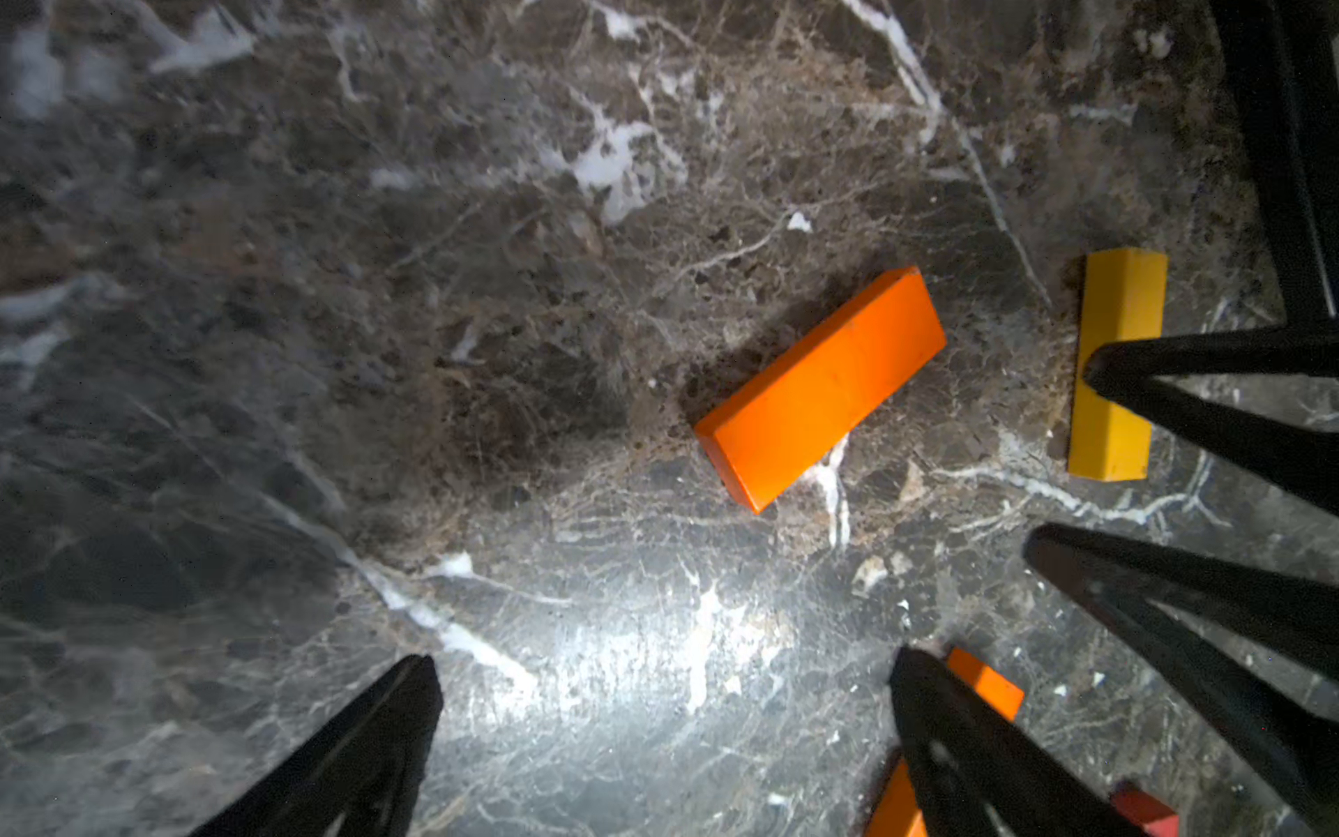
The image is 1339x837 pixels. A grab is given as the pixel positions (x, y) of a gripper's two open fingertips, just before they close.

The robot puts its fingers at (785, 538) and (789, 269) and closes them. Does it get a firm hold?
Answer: Yes

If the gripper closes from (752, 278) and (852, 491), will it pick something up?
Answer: Yes

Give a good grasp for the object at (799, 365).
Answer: [[780, 310], [849, 448]]

